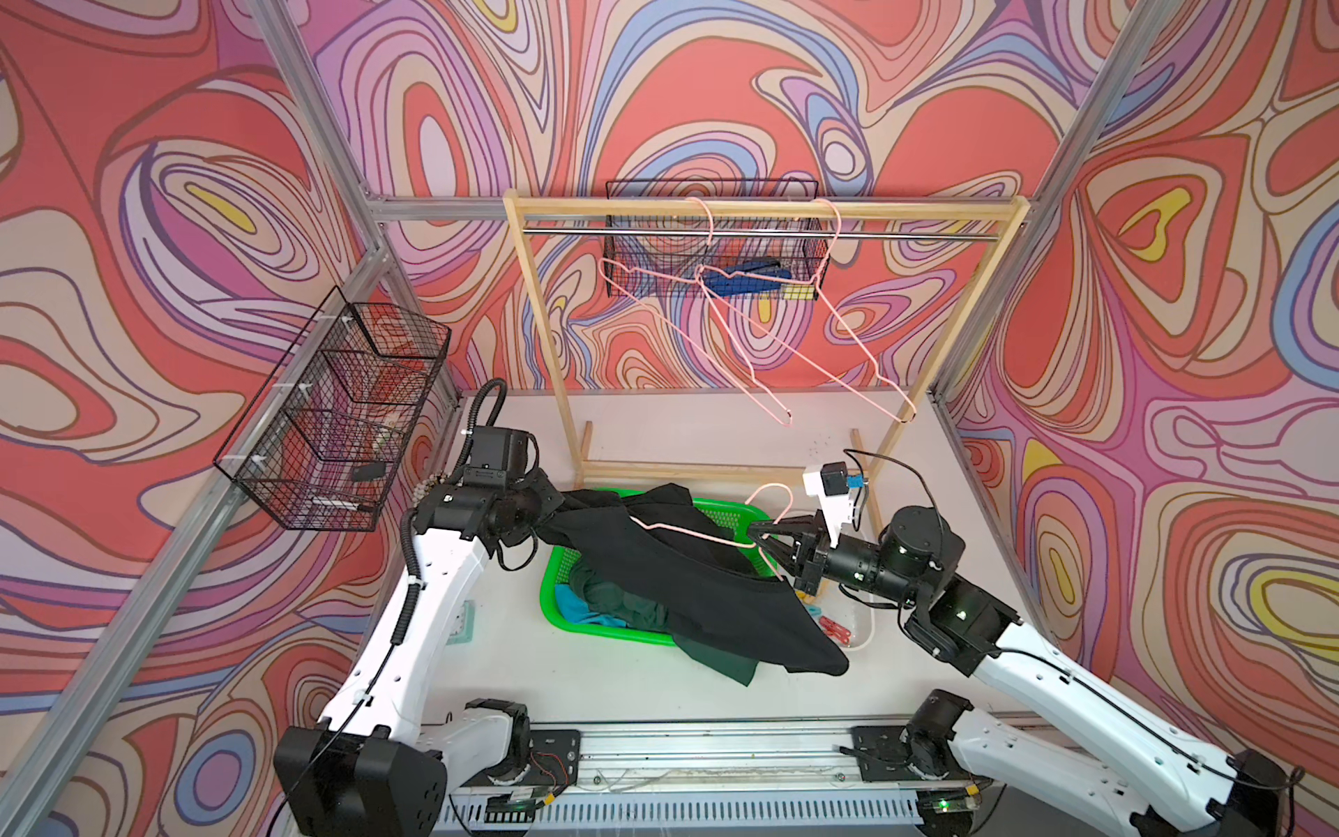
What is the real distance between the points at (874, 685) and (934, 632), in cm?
36.2
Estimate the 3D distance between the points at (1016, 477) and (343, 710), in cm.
111.6
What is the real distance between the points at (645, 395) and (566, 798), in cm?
82.6
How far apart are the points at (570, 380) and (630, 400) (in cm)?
15.1
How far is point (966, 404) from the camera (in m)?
1.183
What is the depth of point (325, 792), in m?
0.407
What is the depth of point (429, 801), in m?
0.426
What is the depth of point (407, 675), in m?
0.412
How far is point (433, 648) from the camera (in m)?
0.446
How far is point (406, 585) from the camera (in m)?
0.463
